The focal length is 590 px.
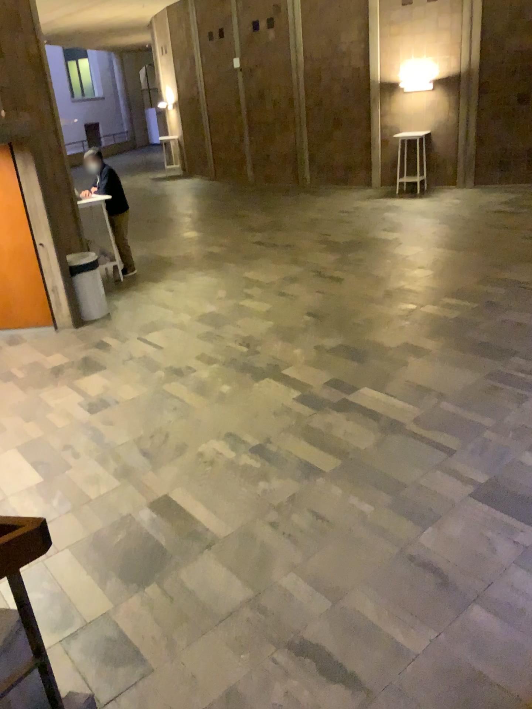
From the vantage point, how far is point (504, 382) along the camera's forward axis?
4625 mm

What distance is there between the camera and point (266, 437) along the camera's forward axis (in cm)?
423

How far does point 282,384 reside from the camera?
493 centimetres

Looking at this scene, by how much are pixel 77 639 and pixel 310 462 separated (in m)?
1.75

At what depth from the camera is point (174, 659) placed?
104 inches

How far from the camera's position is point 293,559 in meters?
3.12

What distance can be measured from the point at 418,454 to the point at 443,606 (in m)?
1.23

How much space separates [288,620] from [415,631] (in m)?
0.58

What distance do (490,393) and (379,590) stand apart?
2.15m

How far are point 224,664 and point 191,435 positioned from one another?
195cm

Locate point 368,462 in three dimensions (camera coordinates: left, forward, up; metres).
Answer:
(-0.68, 3.84, -0.75)

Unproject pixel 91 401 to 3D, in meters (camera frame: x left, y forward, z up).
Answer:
(1.45, 4.92, -0.46)

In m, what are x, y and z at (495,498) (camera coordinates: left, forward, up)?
(-1.33, 3.40, -0.87)

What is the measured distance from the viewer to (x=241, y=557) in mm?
3170

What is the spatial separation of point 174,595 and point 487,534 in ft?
5.48

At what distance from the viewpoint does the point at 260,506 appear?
3541 millimetres

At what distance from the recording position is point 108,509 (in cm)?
363

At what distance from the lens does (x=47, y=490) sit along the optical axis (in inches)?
152
